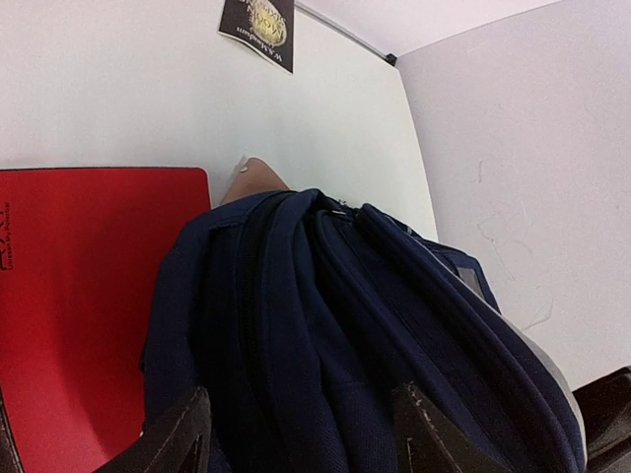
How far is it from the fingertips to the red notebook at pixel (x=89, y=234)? 6.8 inches
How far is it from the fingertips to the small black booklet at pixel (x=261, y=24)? 15.4 inches
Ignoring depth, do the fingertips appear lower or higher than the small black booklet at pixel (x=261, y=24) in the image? lower
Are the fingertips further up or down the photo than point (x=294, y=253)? down
